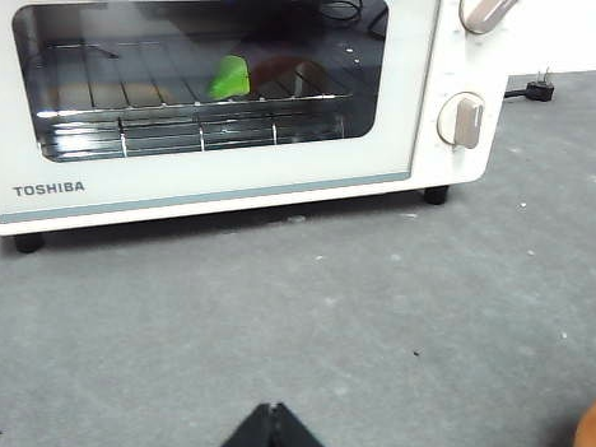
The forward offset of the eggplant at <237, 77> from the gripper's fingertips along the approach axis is 28.9 cm.
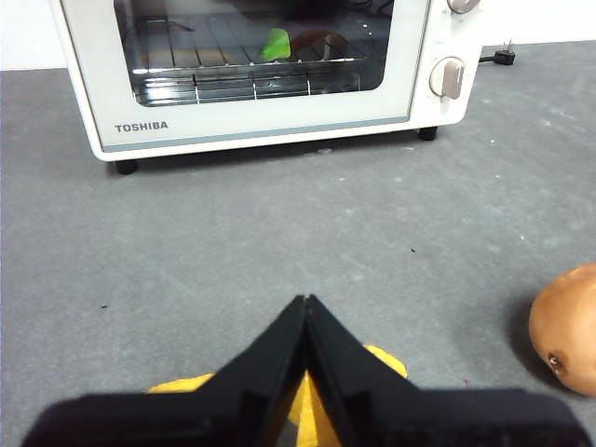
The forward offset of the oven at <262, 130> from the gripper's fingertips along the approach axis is 29.7 cm.
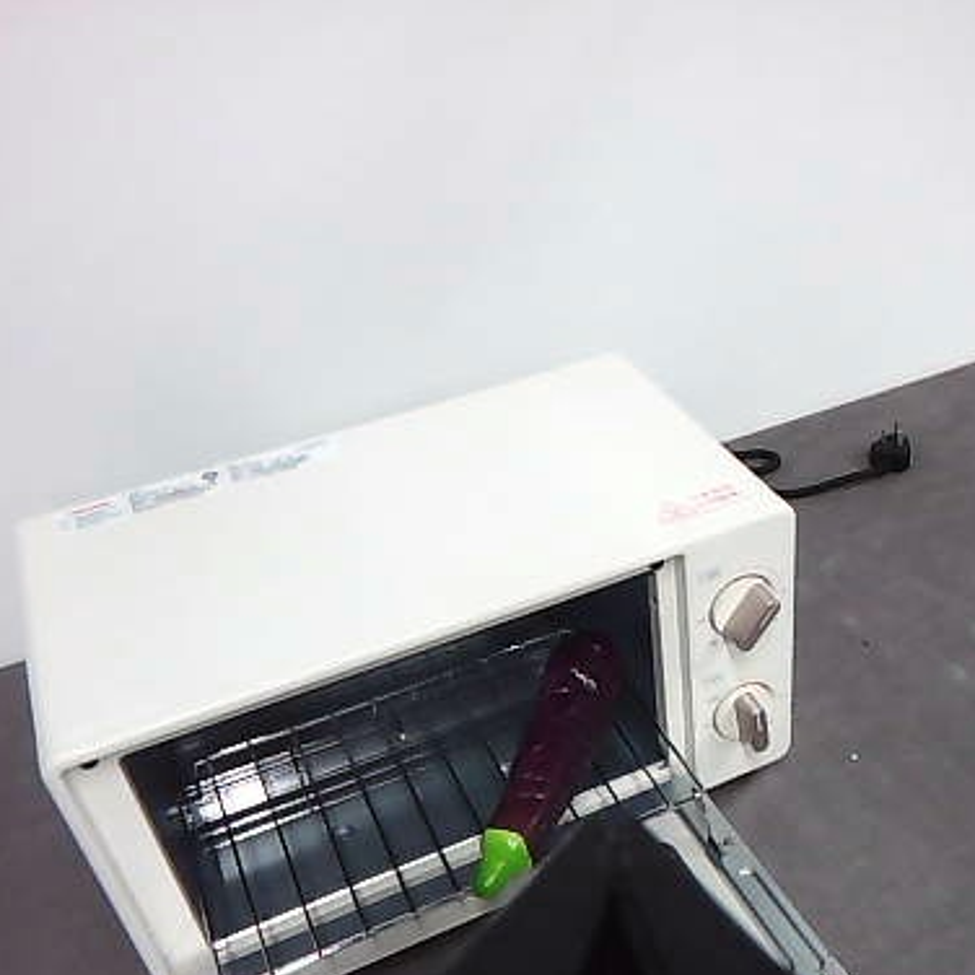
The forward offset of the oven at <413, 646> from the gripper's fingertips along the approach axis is 37.9 cm.
